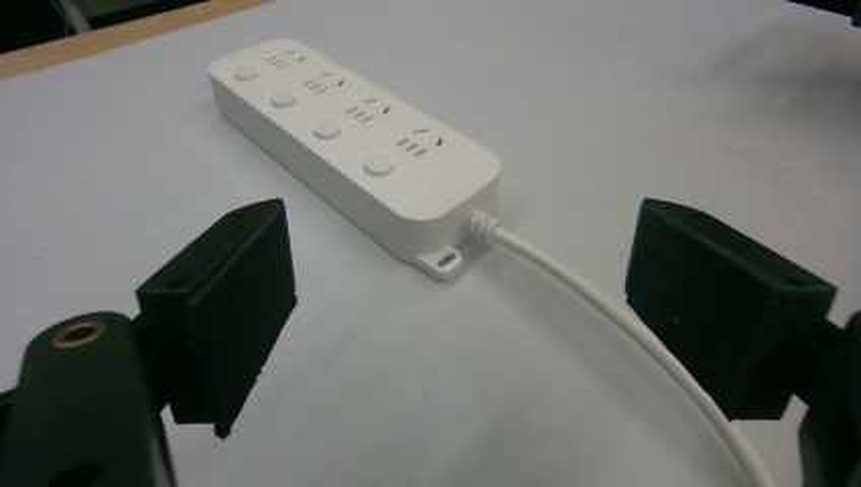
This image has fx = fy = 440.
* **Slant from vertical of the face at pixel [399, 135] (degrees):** 90 degrees
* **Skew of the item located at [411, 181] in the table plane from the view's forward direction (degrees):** 48 degrees
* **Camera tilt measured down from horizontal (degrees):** 49 degrees
